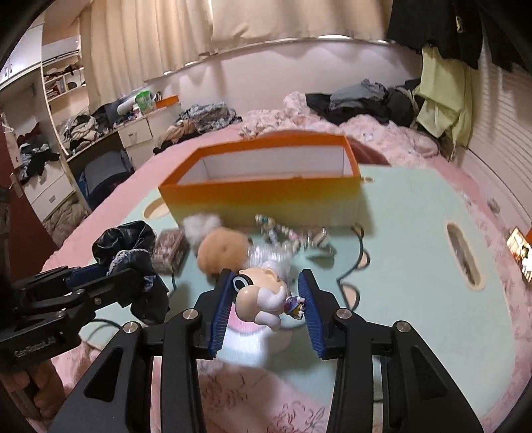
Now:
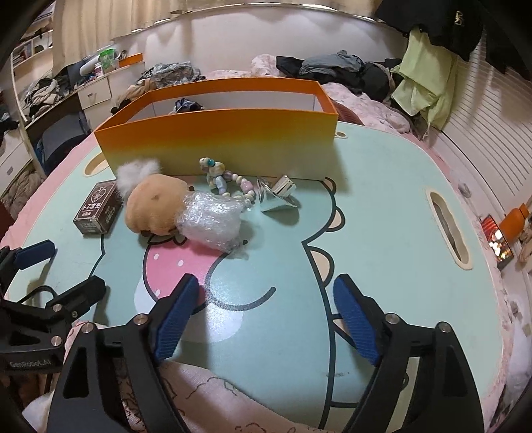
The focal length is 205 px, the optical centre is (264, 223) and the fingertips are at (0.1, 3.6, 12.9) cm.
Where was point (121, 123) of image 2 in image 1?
[180, 179]
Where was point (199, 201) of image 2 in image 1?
[259, 252]
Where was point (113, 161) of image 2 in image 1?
[177, 212]
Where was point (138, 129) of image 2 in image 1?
[201, 190]
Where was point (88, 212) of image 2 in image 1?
[161, 256]
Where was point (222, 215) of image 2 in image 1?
[277, 262]
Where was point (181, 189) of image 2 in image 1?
[242, 240]
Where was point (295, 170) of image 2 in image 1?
[331, 220]
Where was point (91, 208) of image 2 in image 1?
[163, 252]
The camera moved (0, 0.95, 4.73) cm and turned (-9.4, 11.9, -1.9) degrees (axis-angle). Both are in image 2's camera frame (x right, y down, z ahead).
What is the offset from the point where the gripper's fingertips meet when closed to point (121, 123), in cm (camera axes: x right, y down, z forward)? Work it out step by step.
Match in image 1: (180, 179)
Lens distortion: too large to triangulate
Depth ≈ 18.2 cm
Right of the camera ≈ -17.4 cm
Down from the camera ≈ -12.2 cm
From the fingertips = (right, down, depth) − fingertips = (-17.4, -12.2, 18.2) − (0.1, 3.6, 12.9) = (-17.5, -15.8, 5.3) cm
Between the fingers? no
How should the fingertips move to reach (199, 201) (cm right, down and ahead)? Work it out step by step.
Match in image 1: (259, 252)
Lens distortion: too large to triangulate
Depth ≈ 12.5 cm
Right of the camera ≈ -4.2 cm
Down from the camera ≈ -1.4 cm
From the fingertips = (right, down, depth) − fingertips = (-4.2, -1.4, 12.5) − (0.1, 3.6, 12.9) = (-4.3, -5.0, -0.4) cm
Between the fingers? no
